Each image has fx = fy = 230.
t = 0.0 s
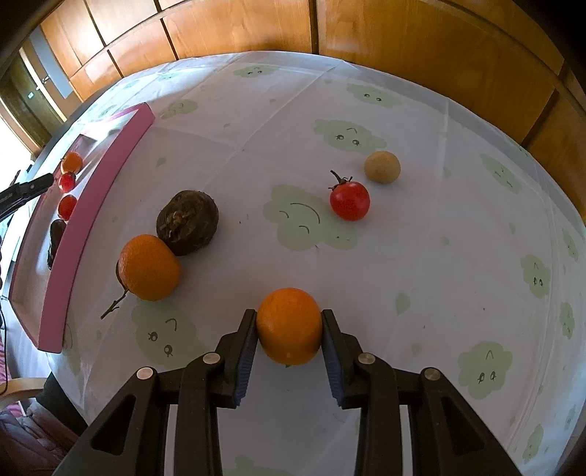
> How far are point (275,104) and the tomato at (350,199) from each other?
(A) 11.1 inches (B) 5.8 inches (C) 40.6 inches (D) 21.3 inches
(B) 5.8 inches
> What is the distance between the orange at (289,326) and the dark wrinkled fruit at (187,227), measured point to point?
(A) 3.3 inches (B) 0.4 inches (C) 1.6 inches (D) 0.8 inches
(A) 3.3 inches
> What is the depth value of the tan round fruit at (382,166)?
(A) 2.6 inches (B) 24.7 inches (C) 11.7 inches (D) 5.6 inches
(D) 5.6 inches
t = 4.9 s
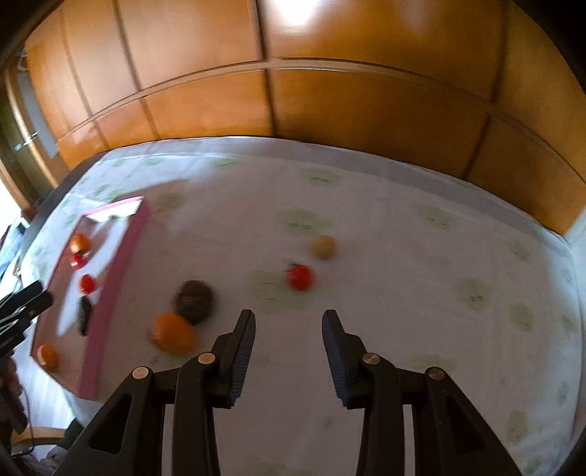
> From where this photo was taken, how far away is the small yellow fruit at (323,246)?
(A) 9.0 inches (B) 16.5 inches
(A) 9.0 inches
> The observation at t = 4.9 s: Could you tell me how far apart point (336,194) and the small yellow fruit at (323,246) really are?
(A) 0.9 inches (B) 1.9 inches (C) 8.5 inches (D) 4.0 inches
(D) 4.0 inches
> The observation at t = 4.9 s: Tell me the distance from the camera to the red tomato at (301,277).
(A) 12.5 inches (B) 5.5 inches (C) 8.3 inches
(C) 8.3 inches
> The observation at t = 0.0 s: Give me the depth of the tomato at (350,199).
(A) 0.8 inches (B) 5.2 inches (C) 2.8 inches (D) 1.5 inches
(B) 5.2 inches
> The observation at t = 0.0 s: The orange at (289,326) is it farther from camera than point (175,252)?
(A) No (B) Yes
(A) No
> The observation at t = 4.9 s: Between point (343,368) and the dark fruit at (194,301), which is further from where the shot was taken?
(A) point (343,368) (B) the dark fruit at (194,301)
(B) the dark fruit at (194,301)
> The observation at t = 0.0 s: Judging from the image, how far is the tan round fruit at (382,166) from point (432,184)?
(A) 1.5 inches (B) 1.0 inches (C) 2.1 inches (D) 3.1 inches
(C) 2.1 inches
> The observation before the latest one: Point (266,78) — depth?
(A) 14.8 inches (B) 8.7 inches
(B) 8.7 inches
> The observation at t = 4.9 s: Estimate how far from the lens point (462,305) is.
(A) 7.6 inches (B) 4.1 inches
(A) 7.6 inches
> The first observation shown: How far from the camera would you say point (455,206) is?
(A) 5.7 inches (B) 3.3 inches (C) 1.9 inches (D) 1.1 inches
(A) 5.7 inches
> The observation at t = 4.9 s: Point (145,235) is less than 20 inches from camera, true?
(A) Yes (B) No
(A) Yes
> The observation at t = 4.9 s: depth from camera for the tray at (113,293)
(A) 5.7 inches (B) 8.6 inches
(B) 8.6 inches
